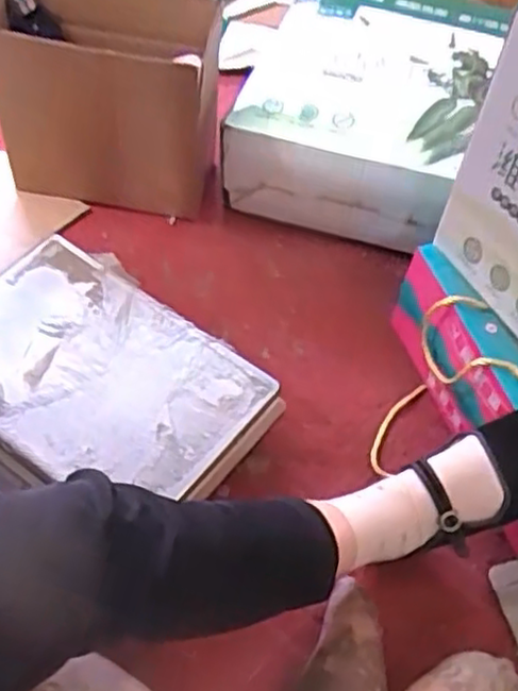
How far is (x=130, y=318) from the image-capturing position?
2.717 feet

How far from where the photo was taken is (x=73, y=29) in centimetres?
99.7

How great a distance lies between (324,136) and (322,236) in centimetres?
13.3

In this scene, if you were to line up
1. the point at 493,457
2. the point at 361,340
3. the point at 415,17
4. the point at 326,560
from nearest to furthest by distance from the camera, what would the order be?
1. the point at 326,560
2. the point at 493,457
3. the point at 361,340
4. the point at 415,17

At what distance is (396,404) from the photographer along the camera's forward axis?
89.6 centimetres

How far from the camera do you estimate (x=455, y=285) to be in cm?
81.7

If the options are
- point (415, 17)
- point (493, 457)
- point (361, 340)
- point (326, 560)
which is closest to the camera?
point (326, 560)

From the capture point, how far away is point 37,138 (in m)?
1.00

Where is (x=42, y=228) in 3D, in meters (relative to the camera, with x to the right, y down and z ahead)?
(-0.318, -0.170, 1.096)

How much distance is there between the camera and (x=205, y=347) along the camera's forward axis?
812 mm

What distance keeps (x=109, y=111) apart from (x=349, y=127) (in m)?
0.30

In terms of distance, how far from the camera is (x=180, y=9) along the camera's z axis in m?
0.96

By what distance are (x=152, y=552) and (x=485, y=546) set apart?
445mm

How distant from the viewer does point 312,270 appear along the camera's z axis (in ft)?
3.37

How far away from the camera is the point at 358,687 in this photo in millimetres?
631

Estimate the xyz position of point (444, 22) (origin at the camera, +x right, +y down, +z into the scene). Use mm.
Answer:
(254, -440, 1090)

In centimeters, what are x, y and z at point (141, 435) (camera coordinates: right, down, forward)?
(-11.9, 9.2, 74.0)

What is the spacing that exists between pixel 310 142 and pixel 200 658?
2.159ft

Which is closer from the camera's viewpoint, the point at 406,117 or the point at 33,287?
the point at 33,287

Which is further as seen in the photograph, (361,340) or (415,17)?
(415,17)

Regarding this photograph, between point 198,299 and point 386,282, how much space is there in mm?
256

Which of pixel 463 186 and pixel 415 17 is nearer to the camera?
pixel 463 186

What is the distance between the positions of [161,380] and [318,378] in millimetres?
224
